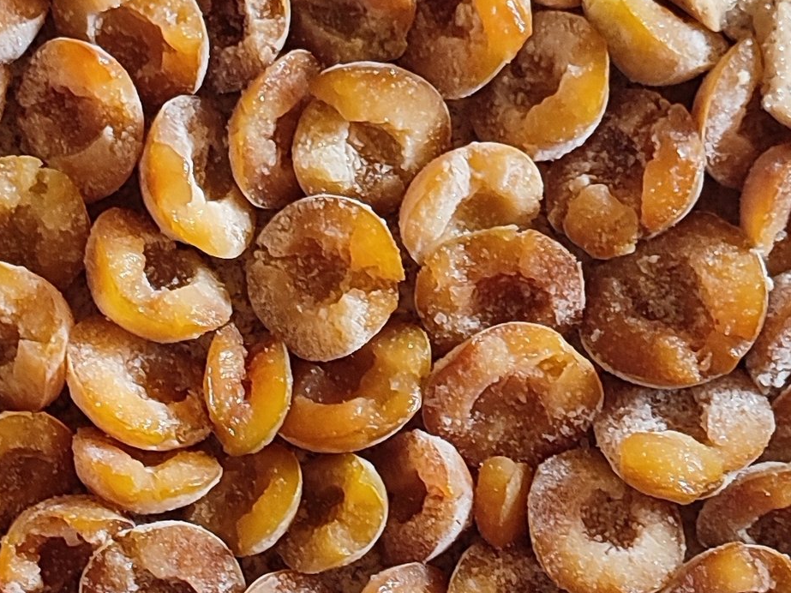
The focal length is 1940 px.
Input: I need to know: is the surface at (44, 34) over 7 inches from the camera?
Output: Yep
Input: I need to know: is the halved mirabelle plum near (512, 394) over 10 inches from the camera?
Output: Yep
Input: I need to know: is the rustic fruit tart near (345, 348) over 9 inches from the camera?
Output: Yep
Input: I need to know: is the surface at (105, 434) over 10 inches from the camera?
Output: Yep
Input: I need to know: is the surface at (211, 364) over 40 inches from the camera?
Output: Nope
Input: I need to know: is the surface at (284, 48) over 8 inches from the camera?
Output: Yep
